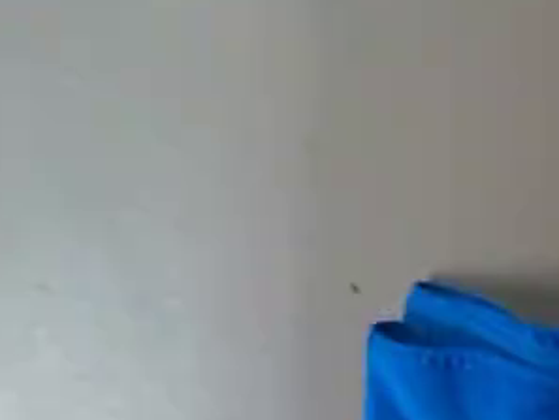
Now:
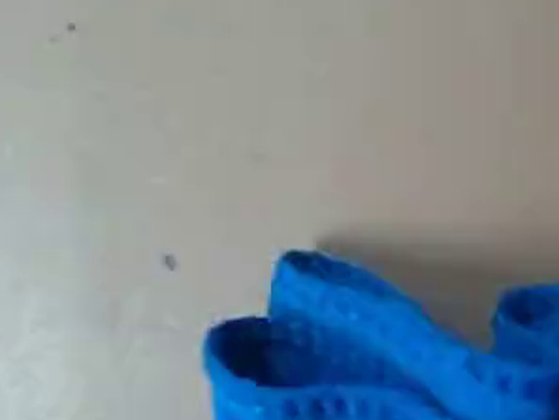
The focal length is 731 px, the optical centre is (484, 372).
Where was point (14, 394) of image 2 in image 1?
[242, 370]
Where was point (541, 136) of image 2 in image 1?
out of view
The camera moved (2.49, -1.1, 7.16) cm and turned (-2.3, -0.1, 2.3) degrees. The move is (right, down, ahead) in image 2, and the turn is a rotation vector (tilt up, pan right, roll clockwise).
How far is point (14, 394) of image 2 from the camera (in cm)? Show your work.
Same point in image 1: (242, 370)
Lens distortion: too large to triangulate
Depth ≈ 15.3 cm
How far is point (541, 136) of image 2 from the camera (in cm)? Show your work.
Same point in image 1: out of view, so can't triangulate
Depth ≈ 13.5 cm
